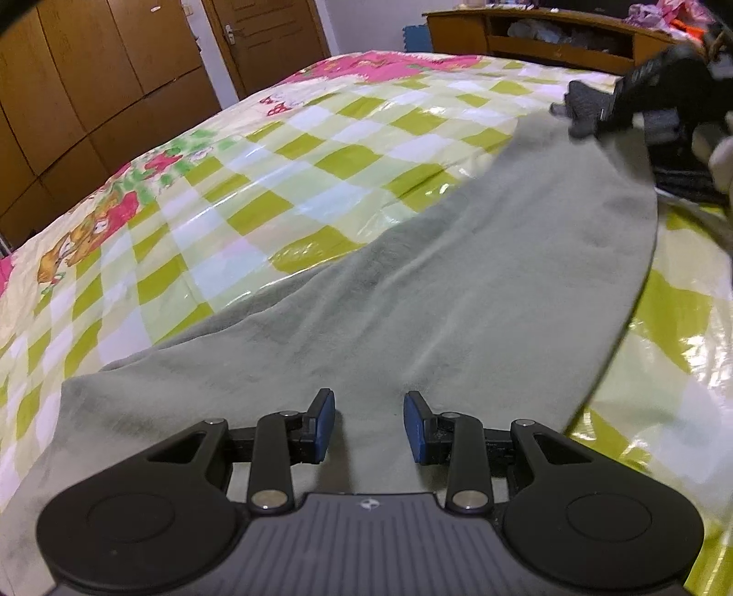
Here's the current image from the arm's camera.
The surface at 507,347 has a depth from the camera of 6.3 inches.
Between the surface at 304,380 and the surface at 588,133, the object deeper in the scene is the surface at 588,133.
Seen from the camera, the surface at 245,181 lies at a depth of 14.5 inches.
